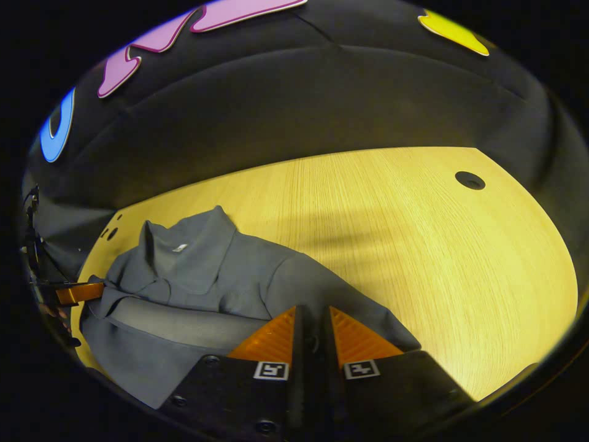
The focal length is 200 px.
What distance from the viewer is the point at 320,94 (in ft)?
0.745

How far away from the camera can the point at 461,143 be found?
0.901 ft

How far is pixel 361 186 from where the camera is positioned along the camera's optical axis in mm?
269

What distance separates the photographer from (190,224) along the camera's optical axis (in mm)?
278

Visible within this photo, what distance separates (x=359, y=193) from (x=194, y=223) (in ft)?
0.825

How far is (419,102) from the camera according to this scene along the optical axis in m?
0.211

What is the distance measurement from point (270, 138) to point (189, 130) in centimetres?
14.4

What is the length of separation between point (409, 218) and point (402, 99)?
0.705ft

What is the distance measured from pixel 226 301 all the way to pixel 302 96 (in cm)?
31.5

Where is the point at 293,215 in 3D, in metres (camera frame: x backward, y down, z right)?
(-0.260, -0.009, -0.001)

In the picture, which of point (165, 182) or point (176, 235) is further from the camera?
point (165, 182)

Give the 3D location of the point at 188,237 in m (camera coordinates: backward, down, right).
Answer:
(-0.267, 0.027, -0.161)

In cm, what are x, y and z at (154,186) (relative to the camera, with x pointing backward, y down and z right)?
(-39.4, -9.8, -35.0)

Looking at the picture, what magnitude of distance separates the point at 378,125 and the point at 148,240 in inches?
18.09

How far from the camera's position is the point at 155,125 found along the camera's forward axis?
0.769 ft

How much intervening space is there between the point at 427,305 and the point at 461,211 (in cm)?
15.5

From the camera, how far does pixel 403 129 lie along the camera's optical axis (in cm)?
27.7

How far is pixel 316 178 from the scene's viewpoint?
1.005 ft

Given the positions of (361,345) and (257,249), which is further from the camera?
(257,249)

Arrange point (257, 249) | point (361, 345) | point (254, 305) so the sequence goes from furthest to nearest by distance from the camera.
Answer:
point (257, 249), point (254, 305), point (361, 345)

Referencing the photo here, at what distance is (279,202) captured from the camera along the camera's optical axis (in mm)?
285

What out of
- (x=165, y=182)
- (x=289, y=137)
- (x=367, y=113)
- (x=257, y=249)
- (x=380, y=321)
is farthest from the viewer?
(x=165, y=182)

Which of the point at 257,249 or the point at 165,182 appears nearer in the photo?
the point at 257,249
